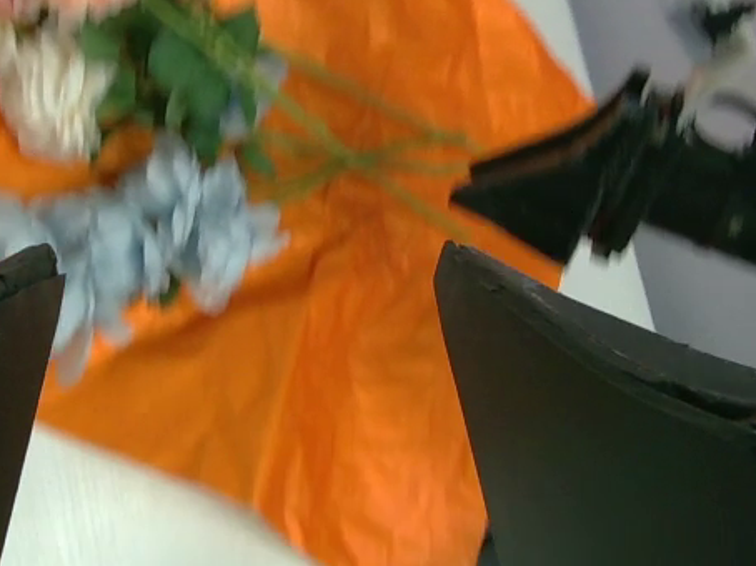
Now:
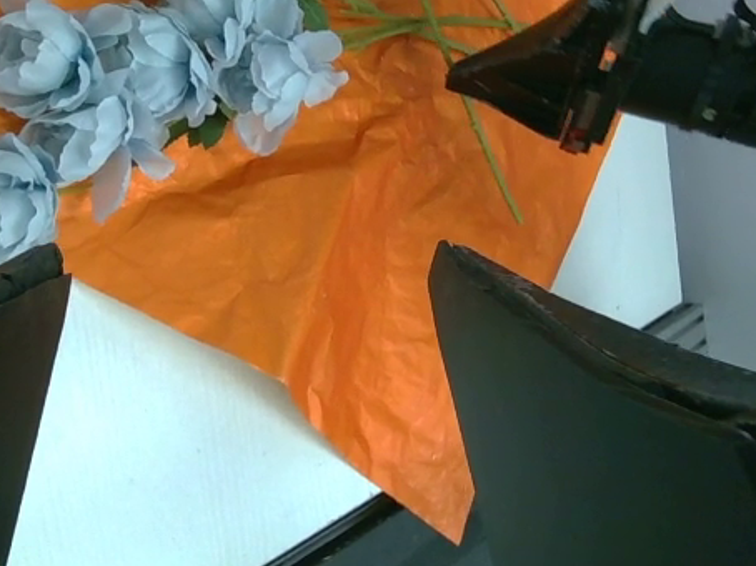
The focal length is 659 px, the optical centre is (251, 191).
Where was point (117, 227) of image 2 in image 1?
[92, 379]
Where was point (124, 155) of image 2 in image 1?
[87, 328]
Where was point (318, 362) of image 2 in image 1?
[291, 483]
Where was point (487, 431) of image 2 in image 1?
on the gripper
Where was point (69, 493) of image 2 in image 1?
out of view
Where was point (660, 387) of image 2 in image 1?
on the gripper
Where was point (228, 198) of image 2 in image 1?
[193, 340]
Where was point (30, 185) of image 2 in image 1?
hidden
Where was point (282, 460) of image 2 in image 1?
out of view
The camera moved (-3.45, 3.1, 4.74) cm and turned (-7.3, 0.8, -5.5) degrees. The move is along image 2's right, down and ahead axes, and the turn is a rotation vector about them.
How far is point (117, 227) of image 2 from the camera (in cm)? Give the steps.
In image 1: (92, 379)
Lens distortion: small
Corrected for the turn = (92, 379) rotated by (7.3, -0.8, 5.5) degrees = (74, 276)
Shift in y = 276 - 227 = 49 px
Pixels from centre = 276 - 191 = 85 px
Depth = (focal length · move down - pixels from centre · move ahead) / shift = (659 · 3.1 - 85 · 4.74) / 49 = (2042.9 - 402.9) / 49 = 1640 / 49 = 33.5 cm
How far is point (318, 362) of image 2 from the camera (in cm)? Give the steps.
In image 1: (291, 483)
Lens distortion: small
Corrected for the turn = (291, 483) rotated by (7.3, -0.8, 5.5) degrees = (257, 389)
Shift in x = 257 - 318 = -61 px
Pixels from centre = 257 - 251 = 6 px
Depth = (focal length · move right - pixels from centre · move ahead) / shift = (659 · (-3.45) - 6 · 4.74) / (-61) = (-2273.55 - 28.44) / (-61) = -2301.99 / (-61) = 37.7 cm
